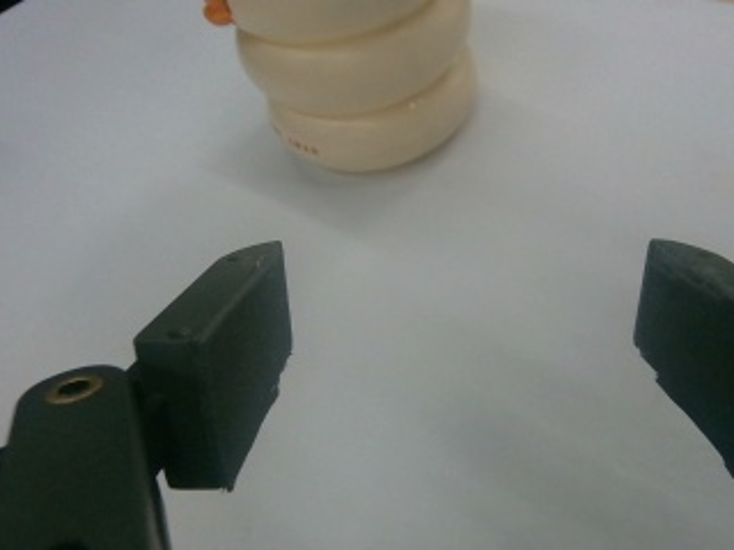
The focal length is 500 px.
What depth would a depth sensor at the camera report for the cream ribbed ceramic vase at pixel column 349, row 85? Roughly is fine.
approximately 19 centimetres
